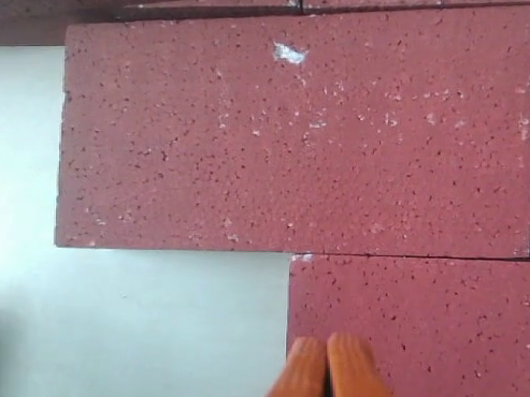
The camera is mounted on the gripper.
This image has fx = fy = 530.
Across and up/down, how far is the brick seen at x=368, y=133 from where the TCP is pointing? 2.0 cm to the right; 2.9 cm up
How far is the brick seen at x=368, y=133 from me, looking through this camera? 25.6 cm
